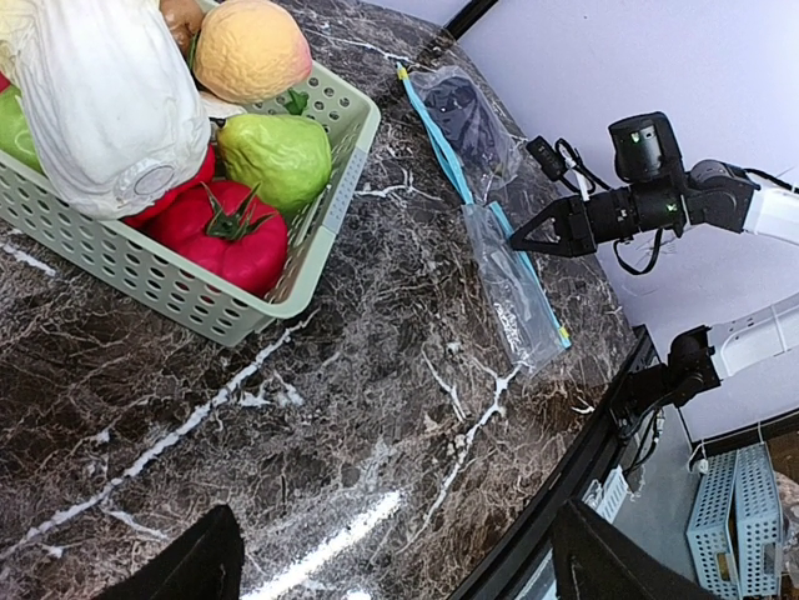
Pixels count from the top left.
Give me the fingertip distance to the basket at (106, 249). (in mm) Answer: 190
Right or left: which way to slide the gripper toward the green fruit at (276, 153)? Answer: left
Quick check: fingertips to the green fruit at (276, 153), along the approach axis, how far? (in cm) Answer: 18.5
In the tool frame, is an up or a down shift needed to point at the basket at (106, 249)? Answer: up
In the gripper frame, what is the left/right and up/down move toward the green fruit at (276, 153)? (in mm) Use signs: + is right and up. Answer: [-69, 71]
